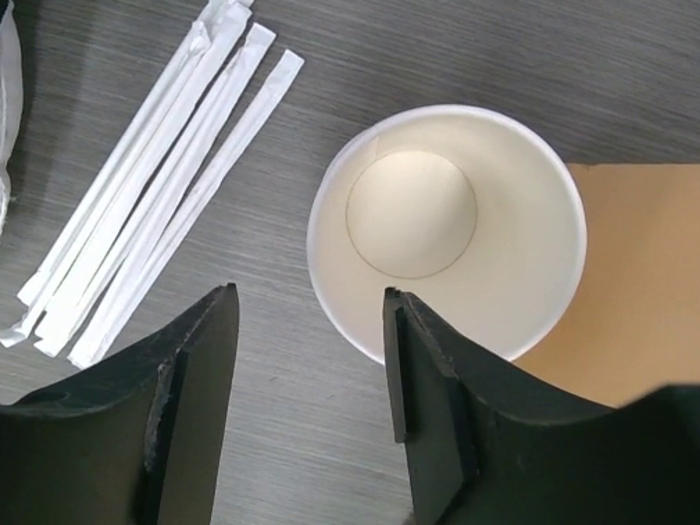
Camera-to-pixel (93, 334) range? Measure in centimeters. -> Looks like 34.3 cm.
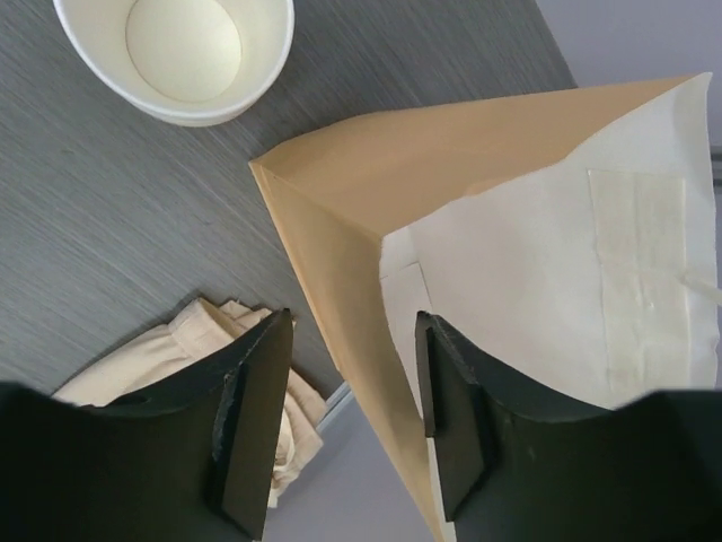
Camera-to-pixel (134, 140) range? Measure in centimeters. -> Looks like 31.5 cm.
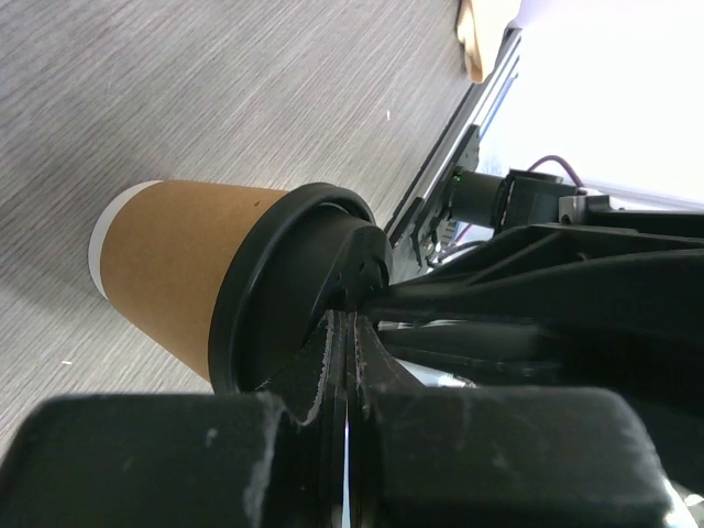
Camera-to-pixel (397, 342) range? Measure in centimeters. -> Looks like 16.3 cm.
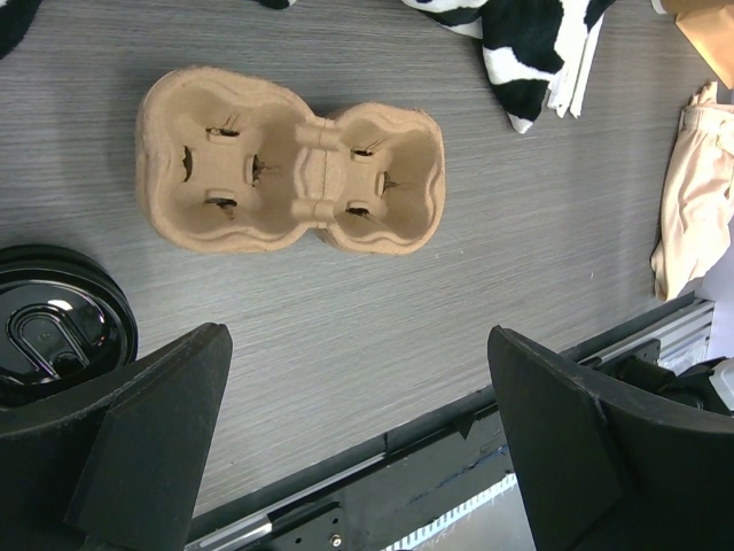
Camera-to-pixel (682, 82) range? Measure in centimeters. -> Looks like 63.4 cm.
